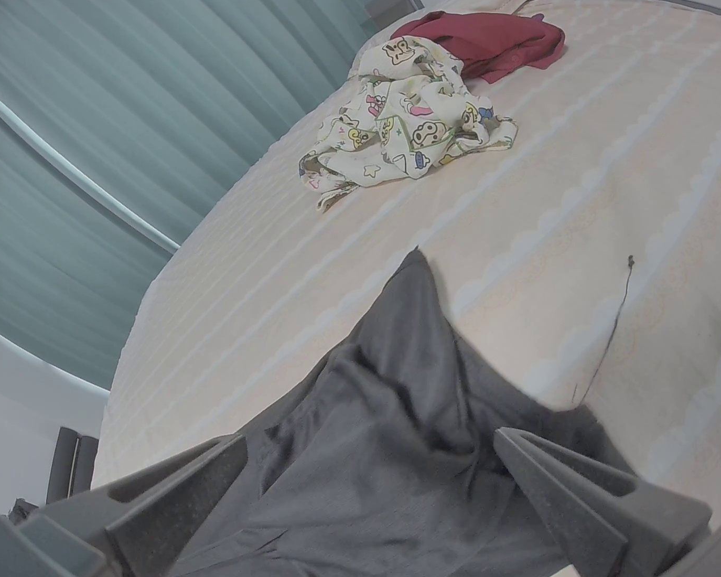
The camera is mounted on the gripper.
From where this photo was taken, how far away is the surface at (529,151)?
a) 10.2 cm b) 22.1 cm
b

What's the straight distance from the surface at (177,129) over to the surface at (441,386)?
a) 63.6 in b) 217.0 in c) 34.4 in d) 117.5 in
a

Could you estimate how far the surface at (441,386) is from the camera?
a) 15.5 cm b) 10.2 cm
a

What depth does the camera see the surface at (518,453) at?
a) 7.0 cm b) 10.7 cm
a

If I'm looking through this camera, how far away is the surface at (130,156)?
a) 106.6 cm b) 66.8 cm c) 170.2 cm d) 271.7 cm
a

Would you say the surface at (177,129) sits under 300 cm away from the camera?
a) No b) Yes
b

